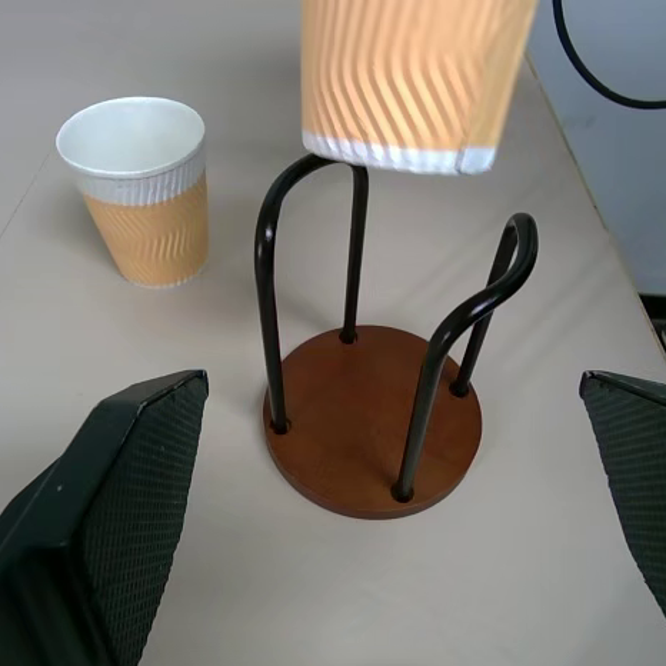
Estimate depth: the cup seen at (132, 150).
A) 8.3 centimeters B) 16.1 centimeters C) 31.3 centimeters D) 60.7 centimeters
C) 31.3 centimeters
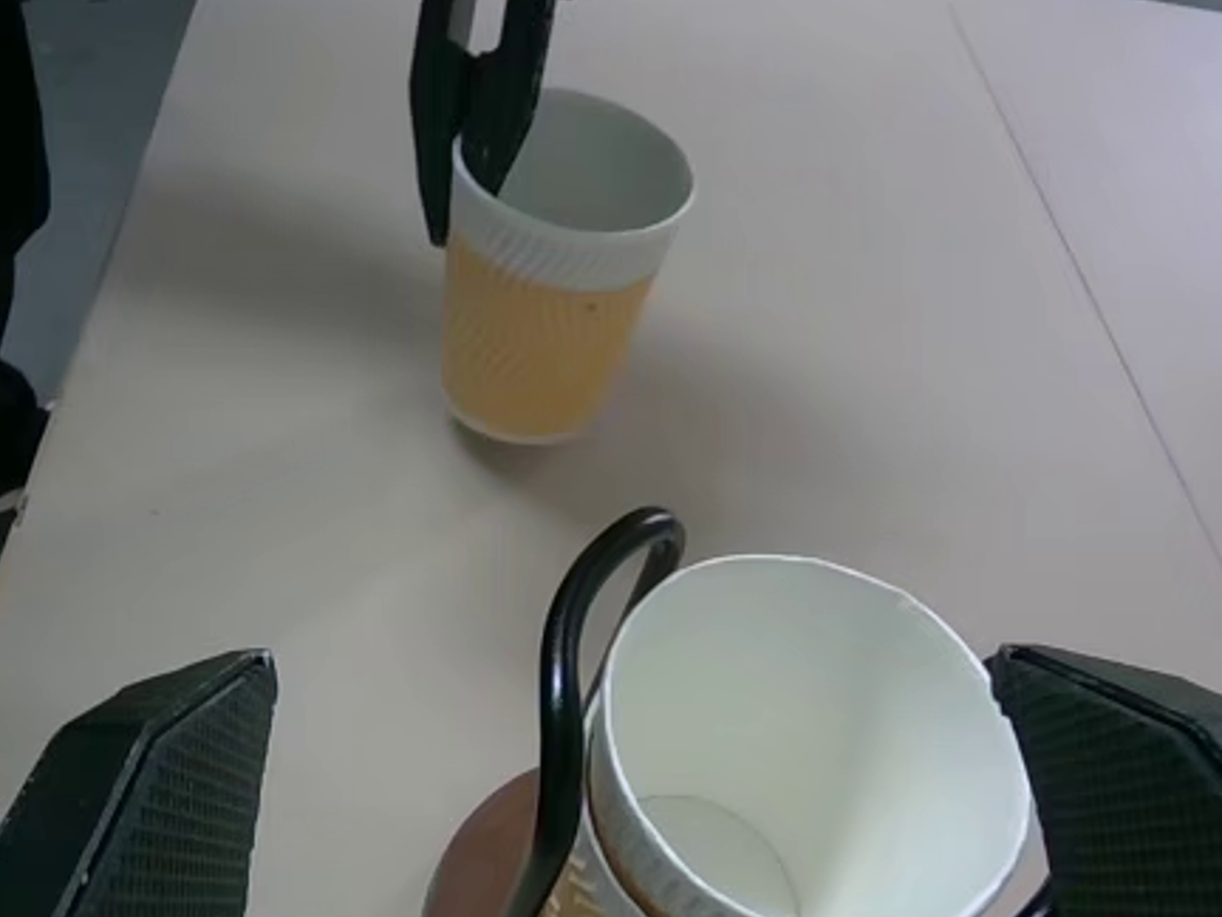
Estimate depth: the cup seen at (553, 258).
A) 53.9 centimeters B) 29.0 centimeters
B) 29.0 centimeters
